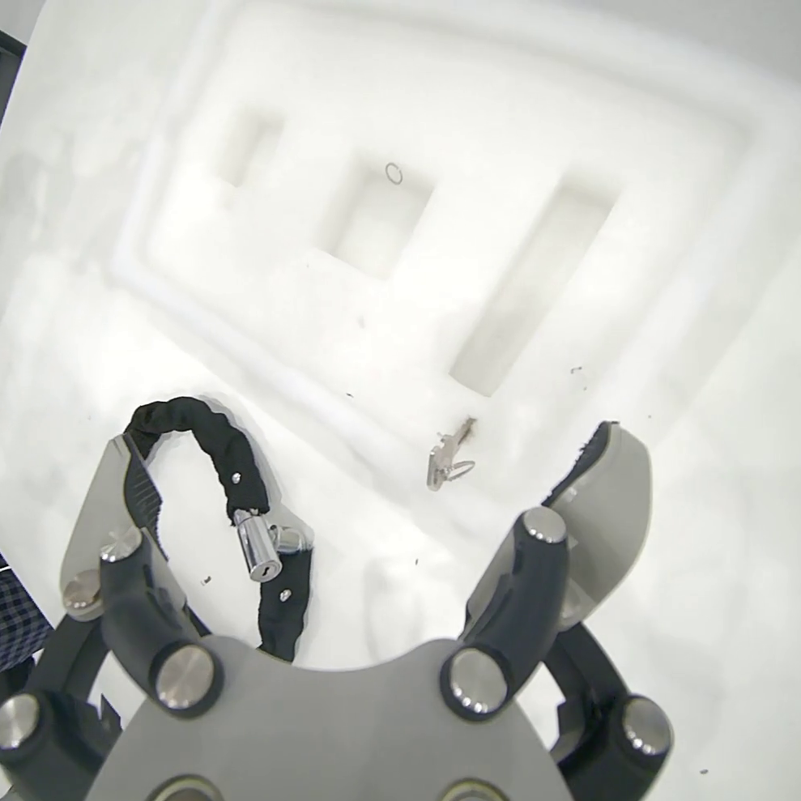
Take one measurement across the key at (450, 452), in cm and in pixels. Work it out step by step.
True span ≈ 2.1 cm
Endpoints: (440, 438), (465, 473)
Apparent span = √((465 − 440)² + (473 − 438)²) = 43 px
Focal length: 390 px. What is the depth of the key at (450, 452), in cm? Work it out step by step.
Depth = focal length × true span / apparent span = 390 × 2.1 / 43 = 19.0 cm
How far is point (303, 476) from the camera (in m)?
0.256
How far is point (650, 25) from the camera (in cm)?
13.1
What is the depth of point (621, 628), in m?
0.182
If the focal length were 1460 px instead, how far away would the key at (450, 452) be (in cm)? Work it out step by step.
Depth = focal length × true span / apparent span = 1460 × 2.1 / 43 = 71.3 cm
